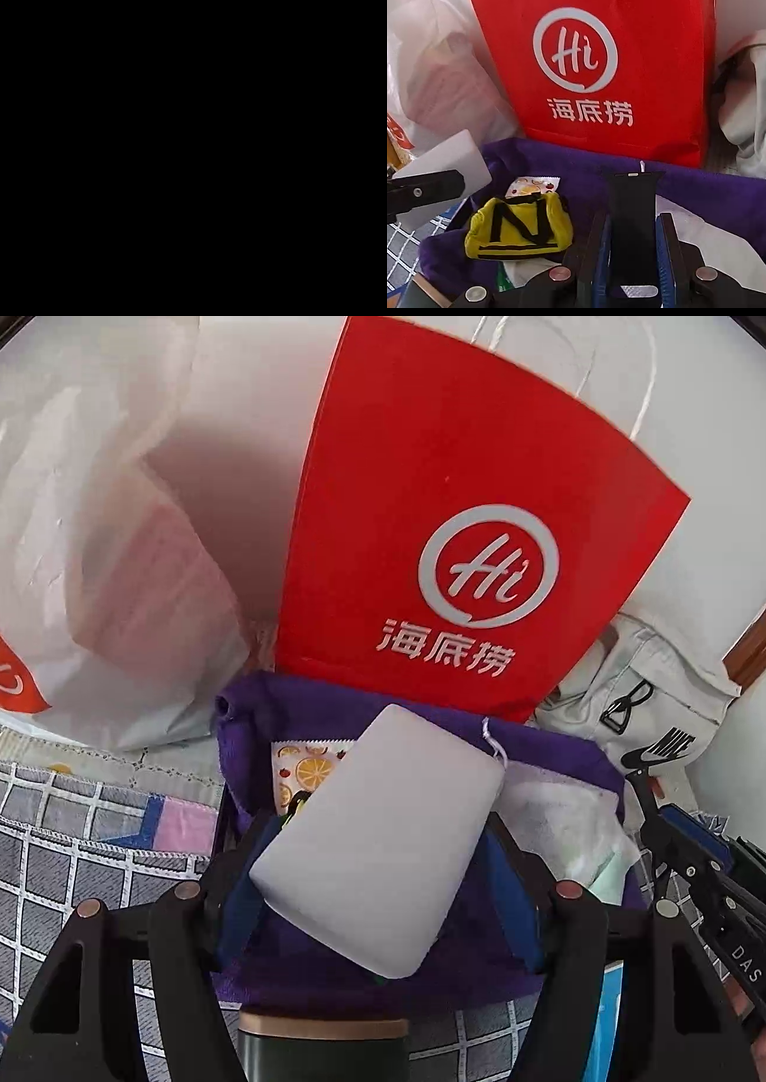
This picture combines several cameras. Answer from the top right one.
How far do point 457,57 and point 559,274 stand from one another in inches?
13.28

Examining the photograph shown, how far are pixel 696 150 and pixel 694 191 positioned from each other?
4.2 centimetres

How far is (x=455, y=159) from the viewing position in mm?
177

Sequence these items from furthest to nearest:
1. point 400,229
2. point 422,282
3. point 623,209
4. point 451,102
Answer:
1. point 400,229
2. point 451,102
3. point 422,282
4. point 623,209

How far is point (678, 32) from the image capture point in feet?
0.603

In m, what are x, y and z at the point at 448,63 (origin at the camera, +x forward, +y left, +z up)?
(0.309, 0.166, 0.110)

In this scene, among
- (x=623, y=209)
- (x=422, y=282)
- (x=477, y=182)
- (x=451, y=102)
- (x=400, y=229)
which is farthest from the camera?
(x=400, y=229)

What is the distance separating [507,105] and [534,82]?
0.105m

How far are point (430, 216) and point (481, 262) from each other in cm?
12.3

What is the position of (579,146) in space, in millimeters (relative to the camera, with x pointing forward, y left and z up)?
(323, -3, 9)

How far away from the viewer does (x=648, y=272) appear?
4.05 inches

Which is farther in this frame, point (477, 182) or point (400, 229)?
point (400, 229)

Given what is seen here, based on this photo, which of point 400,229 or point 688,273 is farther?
point 400,229

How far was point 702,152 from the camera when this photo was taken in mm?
269

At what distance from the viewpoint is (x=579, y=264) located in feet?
0.277

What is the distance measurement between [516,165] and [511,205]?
77 millimetres

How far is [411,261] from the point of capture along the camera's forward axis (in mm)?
301

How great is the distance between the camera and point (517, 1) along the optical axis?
0.730 ft

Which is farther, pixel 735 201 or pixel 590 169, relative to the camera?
pixel 590 169

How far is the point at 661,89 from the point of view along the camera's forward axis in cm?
22.4

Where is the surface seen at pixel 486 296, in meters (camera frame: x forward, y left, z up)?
(0.068, 0.027, -0.039)

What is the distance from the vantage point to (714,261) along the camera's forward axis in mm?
156

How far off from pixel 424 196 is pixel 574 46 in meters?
0.170
